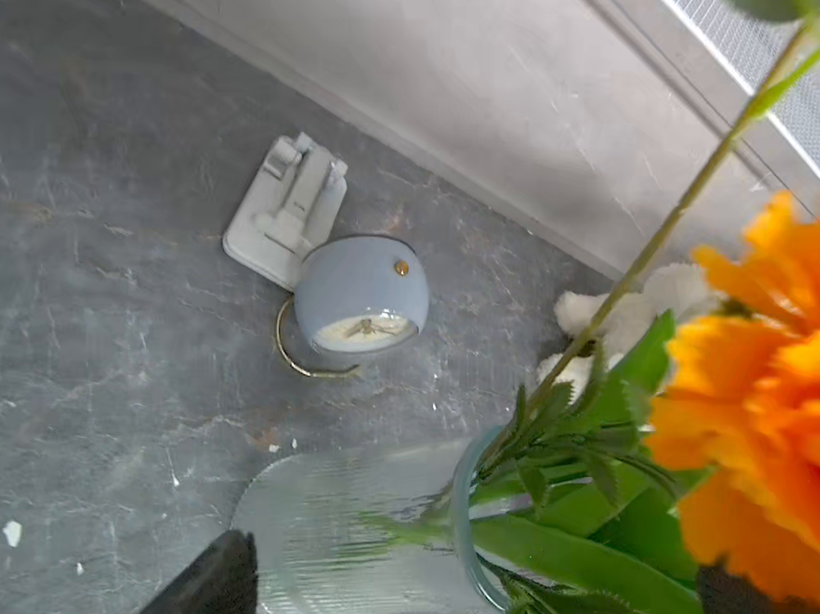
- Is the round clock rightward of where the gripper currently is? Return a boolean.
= False
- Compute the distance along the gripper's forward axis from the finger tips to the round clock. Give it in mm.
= 231
